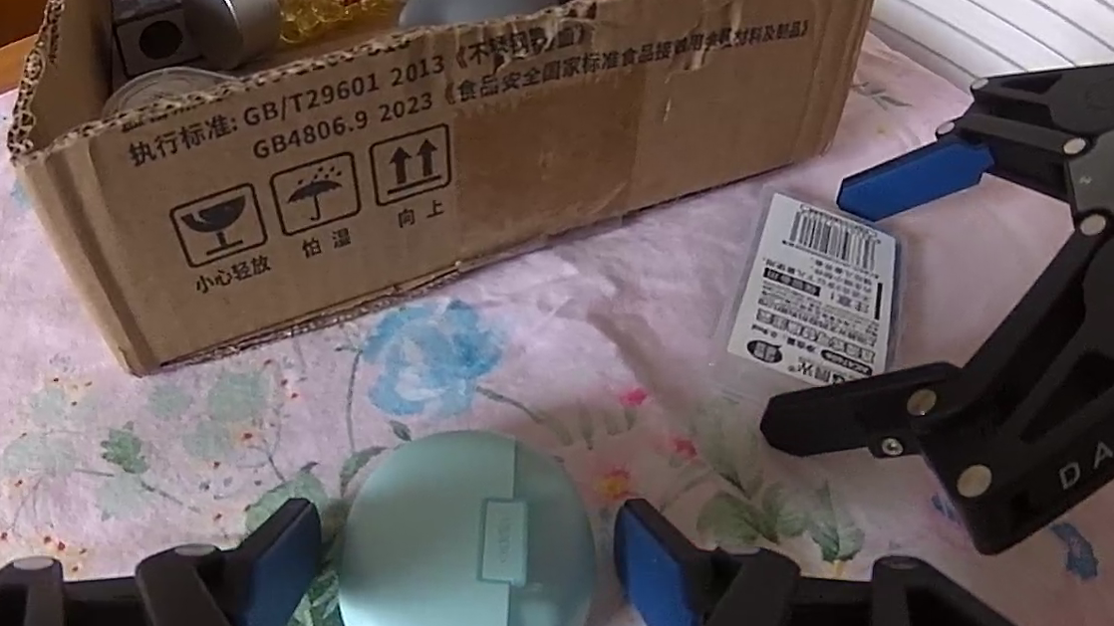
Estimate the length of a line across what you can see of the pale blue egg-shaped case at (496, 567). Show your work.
Physical size ≈ 5.0 cm
Opposite edges: (337, 571), (596, 566)
Size in pixels = √((596 - 337)² + (571 - 566)²) = 259 px
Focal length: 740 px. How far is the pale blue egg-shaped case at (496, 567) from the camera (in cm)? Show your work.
Depth = focal length × physical size / size in pixels = 740 × 5.0 / 259 = 14.3 cm
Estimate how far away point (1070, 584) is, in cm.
14.4
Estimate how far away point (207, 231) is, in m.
0.163
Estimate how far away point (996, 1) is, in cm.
35.7
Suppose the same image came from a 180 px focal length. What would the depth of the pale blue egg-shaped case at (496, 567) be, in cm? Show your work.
Depth = focal length × physical size / size in pixels = 180 × 5.0 / 259 = 3.5 cm
